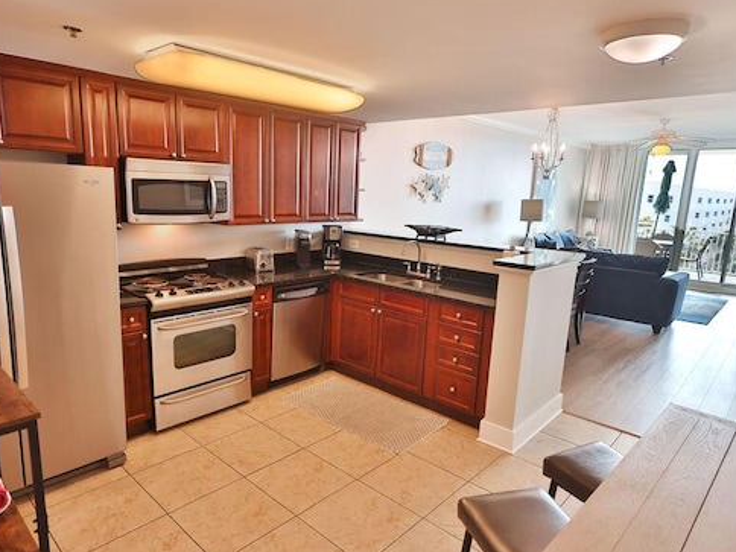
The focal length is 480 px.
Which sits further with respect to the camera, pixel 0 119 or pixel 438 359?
pixel 438 359

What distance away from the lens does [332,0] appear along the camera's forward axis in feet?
5.90

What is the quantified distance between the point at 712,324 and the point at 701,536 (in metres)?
6.51

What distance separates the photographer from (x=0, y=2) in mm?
1801

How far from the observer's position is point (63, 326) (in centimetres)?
240

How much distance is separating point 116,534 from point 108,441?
62 centimetres

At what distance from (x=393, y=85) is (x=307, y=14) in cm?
128

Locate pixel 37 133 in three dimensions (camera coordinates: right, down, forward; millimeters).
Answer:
(-1806, -779, 2533)

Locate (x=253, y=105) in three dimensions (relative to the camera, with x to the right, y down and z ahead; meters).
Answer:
(-0.86, -1.27, 3.55)

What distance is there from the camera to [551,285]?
129 inches

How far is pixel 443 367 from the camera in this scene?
3.53 meters

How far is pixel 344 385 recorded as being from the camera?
4.00 m

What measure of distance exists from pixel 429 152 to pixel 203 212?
3548 mm

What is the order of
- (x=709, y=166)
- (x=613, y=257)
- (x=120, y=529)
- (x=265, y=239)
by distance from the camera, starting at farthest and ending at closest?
1. (x=709, y=166)
2. (x=613, y=257)
3. (x=265, y=239)
4. (x=120, y=529)

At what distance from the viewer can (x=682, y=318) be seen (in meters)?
6.80

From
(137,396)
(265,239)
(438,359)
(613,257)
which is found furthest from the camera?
(613,257)

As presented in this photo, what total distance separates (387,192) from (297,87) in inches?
110

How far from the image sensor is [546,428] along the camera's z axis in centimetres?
351

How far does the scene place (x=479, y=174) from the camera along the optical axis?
289 inches

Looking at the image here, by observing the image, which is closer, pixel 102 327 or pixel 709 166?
pixel 102 327

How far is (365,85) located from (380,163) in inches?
91.2

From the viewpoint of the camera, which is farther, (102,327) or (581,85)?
(581,85)

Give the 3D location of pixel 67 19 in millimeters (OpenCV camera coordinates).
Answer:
(-1275, -1089, 1982)
